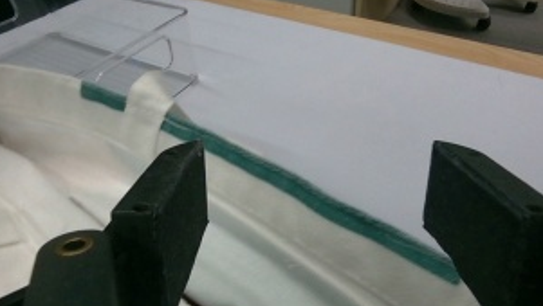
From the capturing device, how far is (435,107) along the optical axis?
35.6cm

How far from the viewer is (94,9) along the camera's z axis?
445 millimetres

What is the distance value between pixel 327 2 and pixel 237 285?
1.463 meters

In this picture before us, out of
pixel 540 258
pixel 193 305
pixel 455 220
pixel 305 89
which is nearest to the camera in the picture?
pixel 540 258

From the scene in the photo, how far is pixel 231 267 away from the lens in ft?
0.712

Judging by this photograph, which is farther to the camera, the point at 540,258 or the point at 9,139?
the point at 9,139

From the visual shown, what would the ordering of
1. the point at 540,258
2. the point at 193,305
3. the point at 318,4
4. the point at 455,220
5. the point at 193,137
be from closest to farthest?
the point at 540,258 < the point at 455,220 < the point at 193,137 < the point at 193,305 < the point at 318,4

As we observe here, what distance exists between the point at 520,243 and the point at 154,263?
0.064 m

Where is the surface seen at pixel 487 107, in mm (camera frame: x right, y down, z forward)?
(199, -42, 352)

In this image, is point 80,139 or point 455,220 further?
point 80,139

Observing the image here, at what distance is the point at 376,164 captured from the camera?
1.003 feet

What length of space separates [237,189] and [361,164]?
0.494 ft

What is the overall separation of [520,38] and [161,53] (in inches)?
66.95

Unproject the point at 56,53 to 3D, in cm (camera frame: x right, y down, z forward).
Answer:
(-26.0, -12.1, 47.6)

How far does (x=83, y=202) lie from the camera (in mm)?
231

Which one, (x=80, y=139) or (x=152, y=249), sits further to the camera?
(x=80, y=139)

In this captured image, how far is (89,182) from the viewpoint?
0.238 meters

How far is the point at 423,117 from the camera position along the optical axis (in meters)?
0.345

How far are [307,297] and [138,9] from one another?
1.112ft

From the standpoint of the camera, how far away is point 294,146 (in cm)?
32.6

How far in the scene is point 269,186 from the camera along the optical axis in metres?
0.174

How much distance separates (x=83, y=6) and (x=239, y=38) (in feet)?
0.596

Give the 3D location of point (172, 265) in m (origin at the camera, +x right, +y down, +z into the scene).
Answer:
(-0.019, 0.021, 0.075)
